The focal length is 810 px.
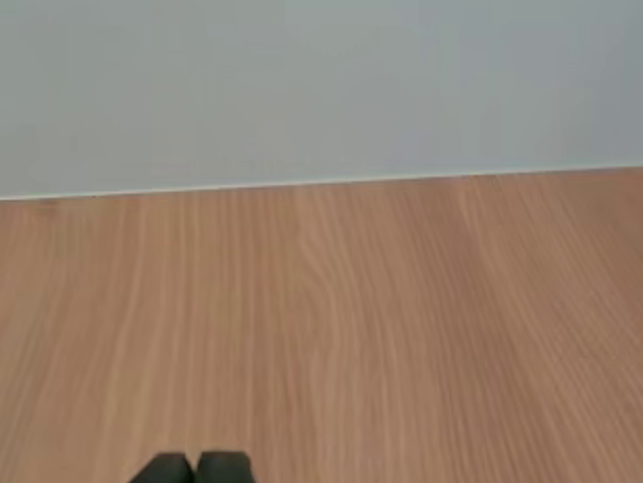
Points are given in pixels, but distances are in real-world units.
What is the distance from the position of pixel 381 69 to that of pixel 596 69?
11.0 cm

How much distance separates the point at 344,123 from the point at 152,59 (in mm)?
102

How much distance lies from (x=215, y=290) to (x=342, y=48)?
0.134 meters

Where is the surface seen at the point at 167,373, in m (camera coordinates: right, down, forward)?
(-0.061, 0.052, 0.316)

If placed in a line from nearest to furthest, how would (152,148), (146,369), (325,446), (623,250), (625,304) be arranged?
(325,446) → (146,369) → (625,304) → (623,250) → (152,148)

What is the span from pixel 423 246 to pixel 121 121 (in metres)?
0.165

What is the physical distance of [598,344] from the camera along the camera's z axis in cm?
32.7

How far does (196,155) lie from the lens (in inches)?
16.73

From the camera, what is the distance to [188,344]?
331 mm

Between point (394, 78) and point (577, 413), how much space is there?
7.60 inches

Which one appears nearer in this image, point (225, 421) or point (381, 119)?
point (225, 421)

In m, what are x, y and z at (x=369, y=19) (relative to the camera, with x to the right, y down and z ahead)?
(0.023, -0.106, 0.390)

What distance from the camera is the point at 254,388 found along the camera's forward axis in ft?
1.013

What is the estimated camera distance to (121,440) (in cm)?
28.7

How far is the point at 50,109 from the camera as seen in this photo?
0.402 m

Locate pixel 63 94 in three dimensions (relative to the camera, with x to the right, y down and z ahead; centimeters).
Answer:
(-12.8, -7.3, 39.8)

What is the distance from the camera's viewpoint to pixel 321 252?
0.386 m

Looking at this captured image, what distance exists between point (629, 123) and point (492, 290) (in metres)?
0.144

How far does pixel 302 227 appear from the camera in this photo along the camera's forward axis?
0.404 metres

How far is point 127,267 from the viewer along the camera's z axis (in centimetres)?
37.8

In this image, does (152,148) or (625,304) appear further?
(152,148)

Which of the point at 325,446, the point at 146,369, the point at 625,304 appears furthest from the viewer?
the point at 625,304
